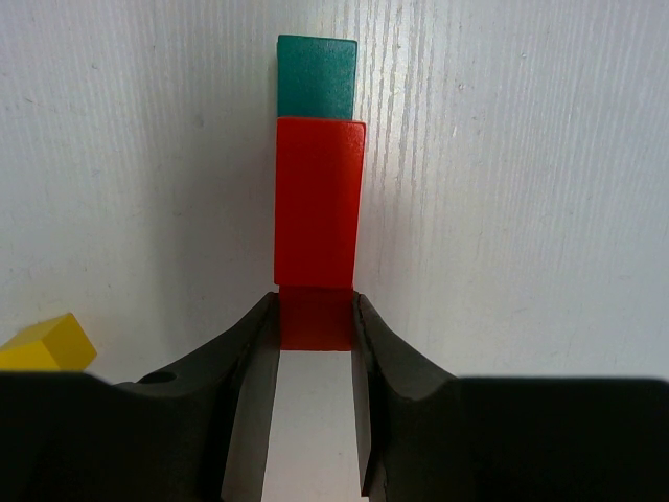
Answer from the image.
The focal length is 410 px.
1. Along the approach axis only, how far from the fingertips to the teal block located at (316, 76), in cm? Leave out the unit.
4.2
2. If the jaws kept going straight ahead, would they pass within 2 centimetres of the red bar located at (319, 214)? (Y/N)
N.
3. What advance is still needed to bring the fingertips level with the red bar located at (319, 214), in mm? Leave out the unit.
6
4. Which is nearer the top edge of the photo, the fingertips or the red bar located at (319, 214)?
The red bar located at (319, 214).
